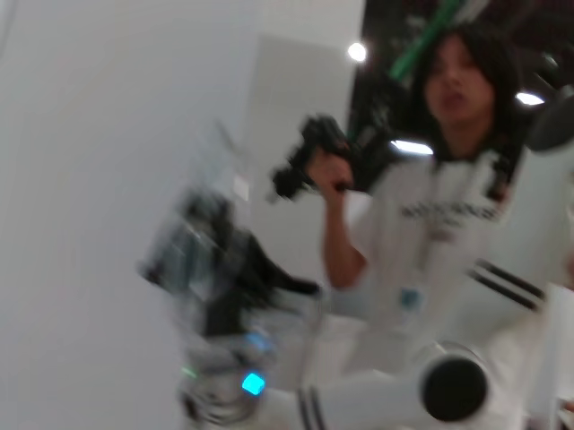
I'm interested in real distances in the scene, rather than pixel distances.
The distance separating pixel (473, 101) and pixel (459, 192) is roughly 6.6 inches.
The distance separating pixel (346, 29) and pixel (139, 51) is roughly 51.1 inches.
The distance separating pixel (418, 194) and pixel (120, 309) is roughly 23.0 inches.
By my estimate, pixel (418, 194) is 41.5 inches from the camera.
